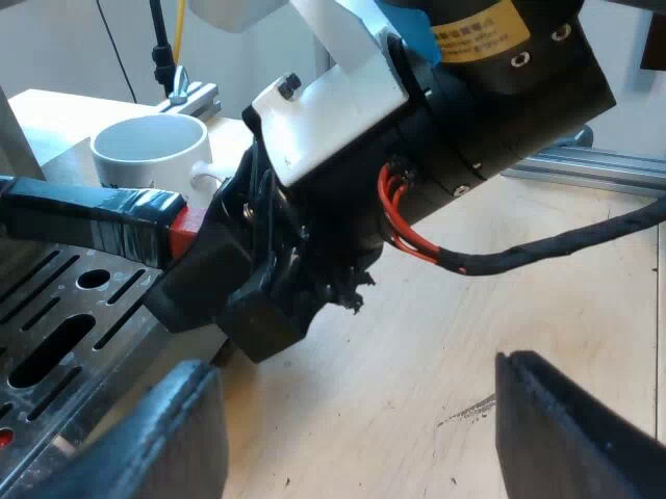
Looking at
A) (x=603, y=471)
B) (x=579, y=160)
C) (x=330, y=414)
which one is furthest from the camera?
(x=579, y=160)

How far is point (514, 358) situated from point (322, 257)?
0.361ft

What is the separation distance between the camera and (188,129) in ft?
1.531

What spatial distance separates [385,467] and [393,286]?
0.153 m

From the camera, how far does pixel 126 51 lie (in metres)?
1.338

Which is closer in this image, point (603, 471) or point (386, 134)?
point (603, 471)

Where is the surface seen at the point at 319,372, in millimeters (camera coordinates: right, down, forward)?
(-13, 66, 386)

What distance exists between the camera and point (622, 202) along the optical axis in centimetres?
53.4

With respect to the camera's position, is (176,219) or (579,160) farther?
(579,160)

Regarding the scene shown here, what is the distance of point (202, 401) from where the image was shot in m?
0.106

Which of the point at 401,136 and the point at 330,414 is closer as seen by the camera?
the point at 401,136

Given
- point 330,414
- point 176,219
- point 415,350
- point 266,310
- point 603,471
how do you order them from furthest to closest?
point 415,350 → point 330,414 → point 176,219 → point 266,310 → point 603,471

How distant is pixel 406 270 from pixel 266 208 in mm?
274

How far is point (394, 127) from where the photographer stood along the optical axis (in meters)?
0.204

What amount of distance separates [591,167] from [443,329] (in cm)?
23.3

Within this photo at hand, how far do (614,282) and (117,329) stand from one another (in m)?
0.332

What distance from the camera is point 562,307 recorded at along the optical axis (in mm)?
429

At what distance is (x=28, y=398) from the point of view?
300mm

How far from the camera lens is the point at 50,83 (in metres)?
1.382

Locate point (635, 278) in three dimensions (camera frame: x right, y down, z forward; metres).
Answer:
(0.209, 0.009, 0.452)

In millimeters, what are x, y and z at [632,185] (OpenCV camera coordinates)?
(247, -68, 541)

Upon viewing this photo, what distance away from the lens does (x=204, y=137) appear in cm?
44.1
